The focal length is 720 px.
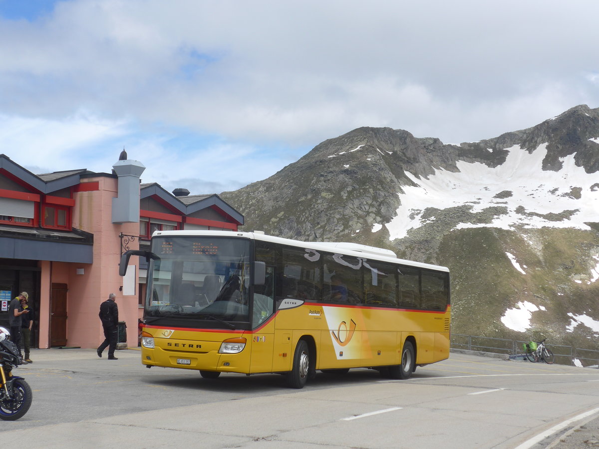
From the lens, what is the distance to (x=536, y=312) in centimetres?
7569

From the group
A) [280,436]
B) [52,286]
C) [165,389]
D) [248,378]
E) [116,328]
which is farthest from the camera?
[52,286]

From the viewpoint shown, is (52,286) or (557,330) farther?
(557,330)

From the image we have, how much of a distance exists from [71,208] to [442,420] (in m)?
20.7

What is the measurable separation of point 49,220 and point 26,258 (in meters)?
3.34

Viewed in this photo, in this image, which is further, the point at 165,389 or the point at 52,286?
the point at 52,286

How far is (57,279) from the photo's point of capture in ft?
88.6

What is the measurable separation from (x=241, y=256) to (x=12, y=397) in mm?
5437

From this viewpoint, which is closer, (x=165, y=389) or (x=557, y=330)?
(x=165, y=389)

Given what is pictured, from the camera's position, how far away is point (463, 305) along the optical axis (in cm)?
7806

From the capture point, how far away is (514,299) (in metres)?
78.6

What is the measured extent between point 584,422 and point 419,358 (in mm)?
9091

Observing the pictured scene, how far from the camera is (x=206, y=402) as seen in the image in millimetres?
11945

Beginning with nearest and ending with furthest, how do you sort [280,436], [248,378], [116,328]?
[280,436] → [248,378] → [116,328]

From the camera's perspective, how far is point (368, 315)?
685 inches

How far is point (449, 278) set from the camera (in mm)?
21422

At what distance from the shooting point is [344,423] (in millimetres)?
10117

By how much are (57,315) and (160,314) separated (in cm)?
1459

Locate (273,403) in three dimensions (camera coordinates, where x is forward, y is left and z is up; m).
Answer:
(12.10, 0.43, -3.02)

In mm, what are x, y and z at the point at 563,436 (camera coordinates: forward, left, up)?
(9523, -3494, -2813)

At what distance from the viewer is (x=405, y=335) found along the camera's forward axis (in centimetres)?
1922

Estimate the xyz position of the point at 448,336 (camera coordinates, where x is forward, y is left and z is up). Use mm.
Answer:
(21938, -4531, -3434)

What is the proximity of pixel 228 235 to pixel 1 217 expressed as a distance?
14.9m
